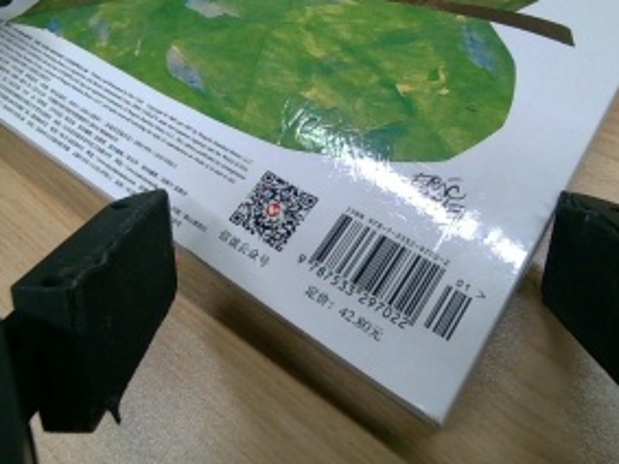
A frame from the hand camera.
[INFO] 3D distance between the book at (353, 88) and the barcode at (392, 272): 4 cm
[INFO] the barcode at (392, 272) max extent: 2 cm
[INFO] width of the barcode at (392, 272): 1 cm
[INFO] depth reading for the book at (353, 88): 11 cm
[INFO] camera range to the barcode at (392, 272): 9 cm
